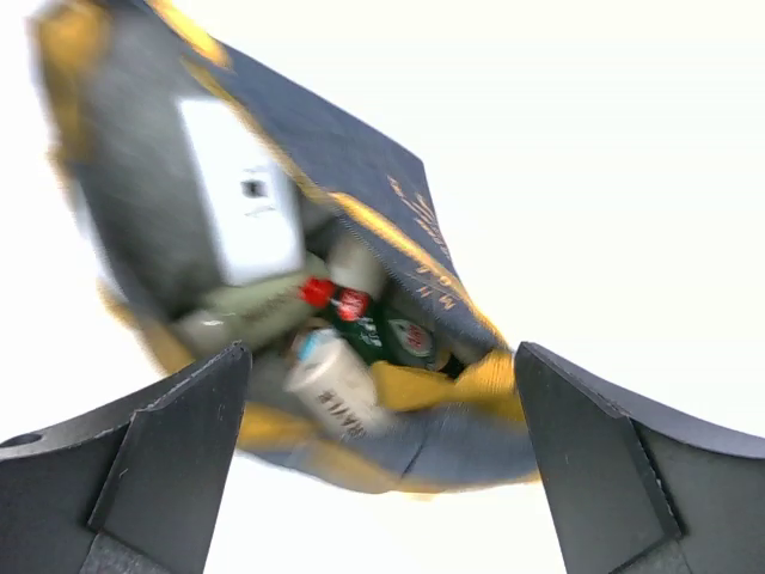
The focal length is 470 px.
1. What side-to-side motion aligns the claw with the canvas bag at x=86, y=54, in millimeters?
left by 198
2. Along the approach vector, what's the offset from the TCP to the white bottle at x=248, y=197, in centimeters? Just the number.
23.7
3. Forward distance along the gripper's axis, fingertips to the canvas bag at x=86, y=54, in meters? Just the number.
0.240
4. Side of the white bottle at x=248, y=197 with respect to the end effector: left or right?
left
